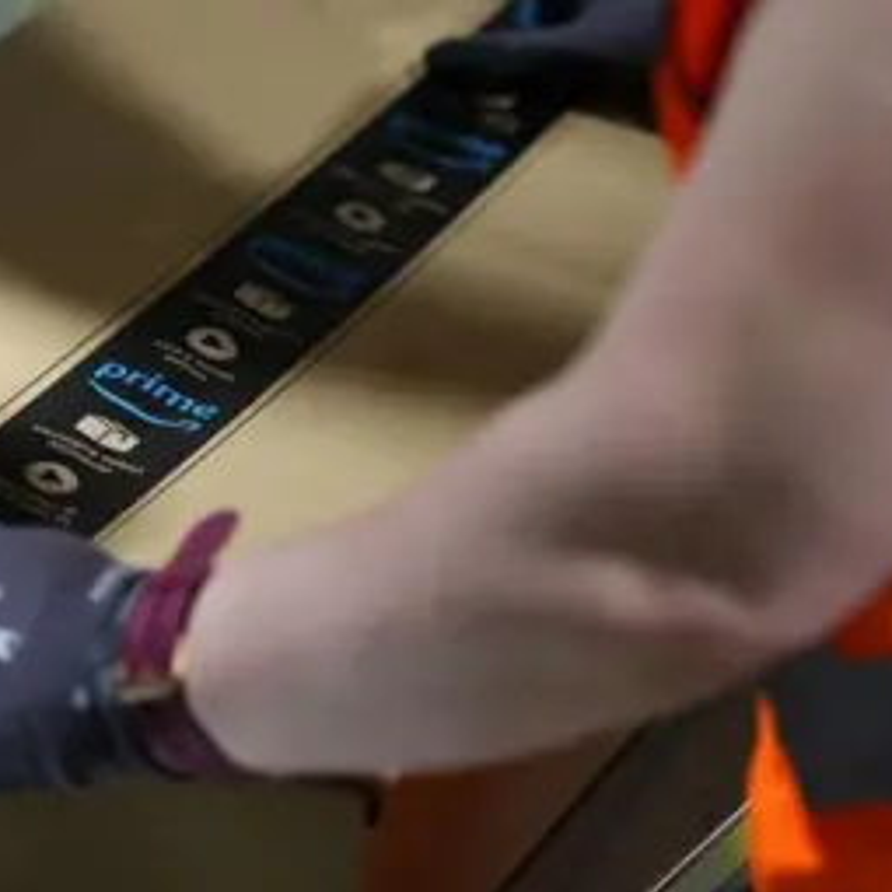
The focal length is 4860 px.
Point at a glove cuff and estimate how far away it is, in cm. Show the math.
Location: (162, 648)
Opposite edges: (169, 774), (190, 529)
Span in pixels = √((190 − 169)² + (774 − 529)²) = 246 px
Actual span ≈ 8.9 cm
Distance = focal length × actual span / span in pixels = 4860 × 8.9 / 246 = 175.8 cm
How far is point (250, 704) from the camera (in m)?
1.723
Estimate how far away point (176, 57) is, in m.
2.394
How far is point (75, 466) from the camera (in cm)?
202.3
